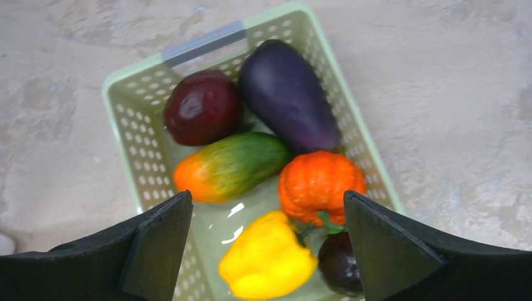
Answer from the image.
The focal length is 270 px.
In comparison with the pale green basket seen at x=137, y=88, is the orange pumpkin positioned left or right in the photo?
Answer: right
At a 50 mm opening, is the dark red fruit seen at x=204, y=109 too wide for the gripper fingers? Reply YES or NO.
Answer: YES
width of the purple eggplant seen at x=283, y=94 more than 100 mm? Reply YES or NO.
Answer: NO
To place the pale green basket seen at x=137, y=88 at the yellow pepper, which direction across the image would it travel, left or right?
Answer: right
Direction in the image for moving the purple eggplant to the orange-green fruit seen at x=235, y=163? Answer up or down.
Answer: down
To put the orange-green fruit seen at x=235, y=163 where the orange pumpkin is, should it go right or left in the photo?
Answer: right
Imagine sliding the pale green basket seen at x=137, y=88 to where the dark red fruit seen at x=204, y=109 is: how far left/right, up/down and forward/back does it go, by the camera's axes?
Answer: 70 mm to the right, then 24 mm down, then 13 mm back
